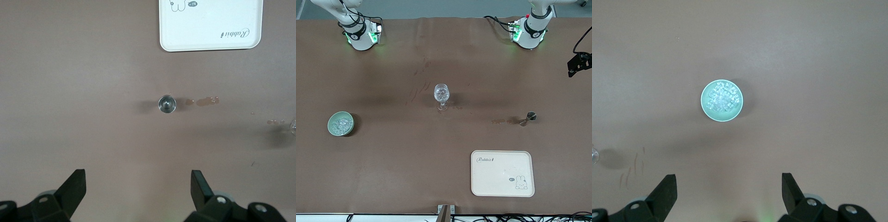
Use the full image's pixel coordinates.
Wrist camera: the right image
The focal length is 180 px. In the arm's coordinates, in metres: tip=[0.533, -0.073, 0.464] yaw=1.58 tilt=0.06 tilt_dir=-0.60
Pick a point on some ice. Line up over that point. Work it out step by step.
Ice: at (722, 98)
Going straight down, the gripper lands at: (741, 108)
Error right in the image ≈ -0.061 m
Error up in the image ≈ 0.032 m
Image right, in the arm's axes = (cos(yaw), sin(yaw)) = (cos(1.58), sin(1.58)) = (-0.009, 1.000)
Image up, in the arm's axes = (-sin(yaw), cos(yaw)) = (-1.000, -0.009)
Move = error right × image right + error up × image up = -0.061 × (-0.009, 1.000) + 0.032 × (-1.000, -0.009) = (-0.031, -0.061) m
Target = tip + move = (0.533, -0.073) + (-0.031, -0.061) = (0.502, -0.134) m
Length of the move = √((-0.031)² + (-0.061)²) = 0.068 m
Lined up already (within 0.02 m)? 0.068 ≥ 0.02, so no
